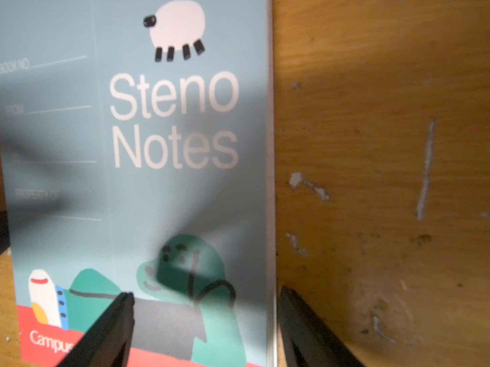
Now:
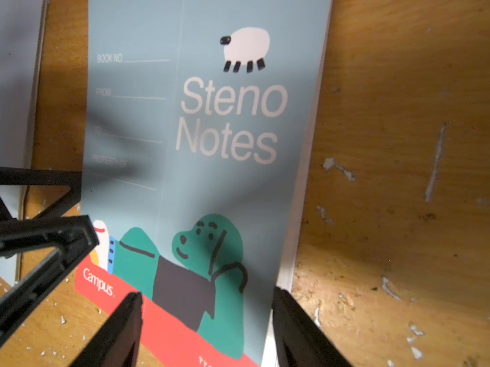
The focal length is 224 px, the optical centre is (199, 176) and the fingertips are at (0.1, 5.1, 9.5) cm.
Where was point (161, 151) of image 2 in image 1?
[98, 172]
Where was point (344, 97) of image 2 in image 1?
[306, 93]
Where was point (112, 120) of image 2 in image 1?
[31, 143]
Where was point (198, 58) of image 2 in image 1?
[121, 49]
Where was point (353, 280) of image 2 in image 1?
[338, 323]
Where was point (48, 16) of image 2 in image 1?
out of view
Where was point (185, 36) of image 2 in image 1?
[100, 24]
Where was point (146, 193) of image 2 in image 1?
[89, 226]
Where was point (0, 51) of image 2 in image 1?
out of view
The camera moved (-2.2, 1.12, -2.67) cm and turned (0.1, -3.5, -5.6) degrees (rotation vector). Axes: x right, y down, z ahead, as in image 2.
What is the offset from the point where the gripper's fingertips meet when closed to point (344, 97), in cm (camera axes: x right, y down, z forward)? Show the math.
In image 1: (306, 93)
Lens distortion: small
Corrected for the turn = (306, 93) rotated by (-0.1, 3.5, 5.6) degrees = (331, 103)
Shift in x = 331 - 344 = -13 px
Pixels from centre = 331 - 199 = 132 px
Depth = (focal length * move right - pixels from centre * move ahead) / shift = (224 * (-2.2) - 132 * (-2.67)) / (-13) = (-492.8 - (-352.44)) / (-13) = -140.36 / (-13) = 10.8 cm
Right of the camera ≈ 7.0 cm
Down from the camera ≈ -3.6 cm
Offset = (right, down, depth) - fingertips = (7.0, -3.6, 10.8) - (0.1, 5.1, 9.5) = (6.9, -8.7, 1.3) cm
Is that point where the fingertips would close? no
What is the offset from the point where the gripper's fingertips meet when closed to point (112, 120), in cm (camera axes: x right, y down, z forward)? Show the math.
In image 1: (31, 143)
Lens distortion: small
Corrected for the turn = (31, 143) rotated by (-0.1, 3.5, 5.6) degrees = (55, 130)
Shift in x = 55 - 112 = -57 px
Pixels from centre = 55 - 199 = -144 px
Depth = (focal length * move right - pixels from centre * move ahead) / shift = (224 * (-2.2) - (-144) * (-2.67)) / (-57) = (-492.8 - 384.48) / (-57) = -877.28 / (-57) = 15.4 cm
Right of the camera ≈ -6.0 cm
Down from the camera ≈ -3.6 cm
Offset = (right, down, depth) - fingertips = (-6.0, -3.6, 15.4) - (0.1, 5.1, 9.5) = (-6.1, -8.7, 5.9) cm
Is that point where the fingertips would close? no
